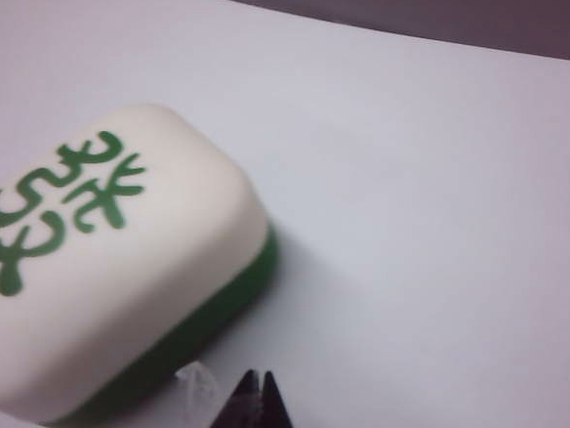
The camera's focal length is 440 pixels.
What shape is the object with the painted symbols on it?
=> A rounded rectangular block
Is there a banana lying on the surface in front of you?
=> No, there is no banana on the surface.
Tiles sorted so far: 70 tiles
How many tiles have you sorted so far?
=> 70 tiles
Work out how far the surface at (x=514, y=139) is from the camera's viewpoint. Answer in inches. Leave out the unit.
=> 8.0
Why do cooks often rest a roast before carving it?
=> Resting helps the meat hold on to its juices when it is cut.
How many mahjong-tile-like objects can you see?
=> Just one
